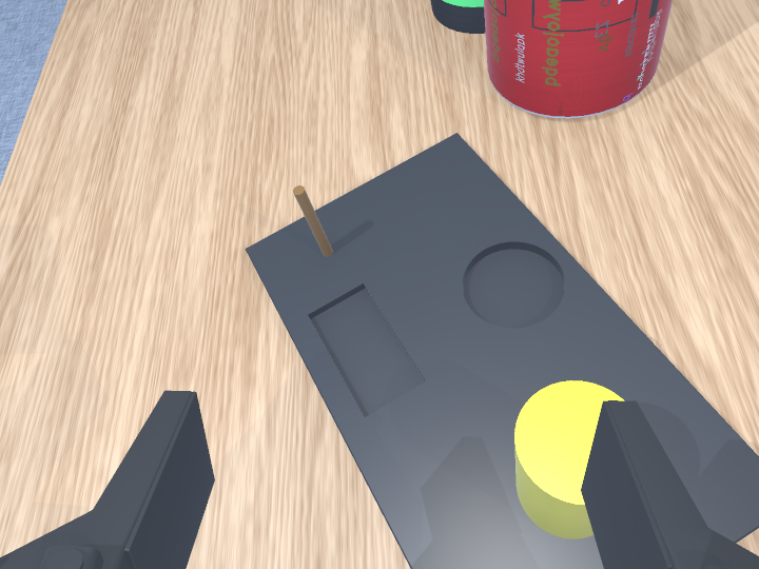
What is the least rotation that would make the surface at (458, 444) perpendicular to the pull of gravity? 0°
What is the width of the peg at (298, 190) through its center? 0.4 centimetres
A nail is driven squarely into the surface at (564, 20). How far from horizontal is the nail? 0°
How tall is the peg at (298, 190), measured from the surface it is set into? 3.9 centimetres
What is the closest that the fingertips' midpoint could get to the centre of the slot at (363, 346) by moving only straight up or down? 6.7 centimetres
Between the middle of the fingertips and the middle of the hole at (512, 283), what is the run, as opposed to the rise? 8.7 centimetres
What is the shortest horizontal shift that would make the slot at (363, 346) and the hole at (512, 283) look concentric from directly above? 5.8 centimetres
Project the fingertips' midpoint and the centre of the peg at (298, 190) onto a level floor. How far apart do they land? 11.2 centimetres
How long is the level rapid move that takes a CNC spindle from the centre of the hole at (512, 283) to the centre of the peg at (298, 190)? 7.3 centimetres
